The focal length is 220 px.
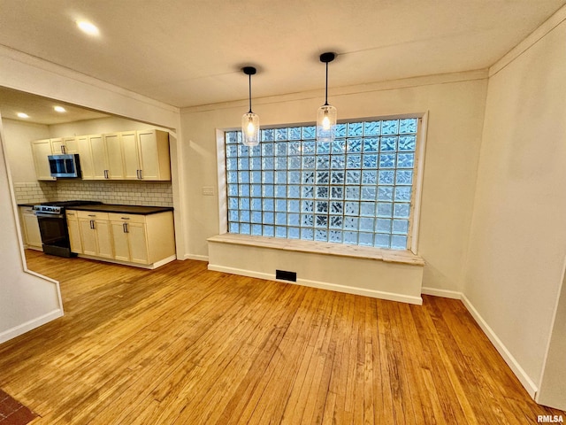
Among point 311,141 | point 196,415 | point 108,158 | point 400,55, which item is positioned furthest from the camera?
point 108,158

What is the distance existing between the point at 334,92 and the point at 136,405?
336 cm

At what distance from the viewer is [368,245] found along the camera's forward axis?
9.78 feet

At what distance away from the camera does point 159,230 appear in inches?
142

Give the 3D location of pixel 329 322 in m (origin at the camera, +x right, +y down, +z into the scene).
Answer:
(0.46, 1.10, 2.23)

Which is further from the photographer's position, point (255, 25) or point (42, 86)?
point (42, 86)

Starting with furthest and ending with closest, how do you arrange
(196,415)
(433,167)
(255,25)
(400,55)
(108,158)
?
(108,158)
(433,167)
(400,55)
(255,25)
(196,415)

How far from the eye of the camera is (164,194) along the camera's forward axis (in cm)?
396

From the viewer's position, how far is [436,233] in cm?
262

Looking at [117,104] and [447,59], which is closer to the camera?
[447,59]

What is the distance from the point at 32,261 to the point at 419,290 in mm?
5864

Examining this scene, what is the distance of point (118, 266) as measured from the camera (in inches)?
143

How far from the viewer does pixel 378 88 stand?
8.55ft

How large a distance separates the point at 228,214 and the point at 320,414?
289 centimetres

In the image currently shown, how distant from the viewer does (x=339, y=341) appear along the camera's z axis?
1.97 metres

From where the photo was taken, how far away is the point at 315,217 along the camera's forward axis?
3186mm

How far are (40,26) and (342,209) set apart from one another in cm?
318

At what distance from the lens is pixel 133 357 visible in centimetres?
177

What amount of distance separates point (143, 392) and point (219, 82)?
291cm

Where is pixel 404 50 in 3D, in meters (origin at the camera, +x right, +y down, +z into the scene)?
(1.04, -1.39, 1.93)

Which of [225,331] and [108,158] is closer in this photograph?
[225,331]

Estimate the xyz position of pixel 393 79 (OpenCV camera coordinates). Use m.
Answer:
(1.24, -1.50, 2.53)

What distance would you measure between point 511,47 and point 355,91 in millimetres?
1319
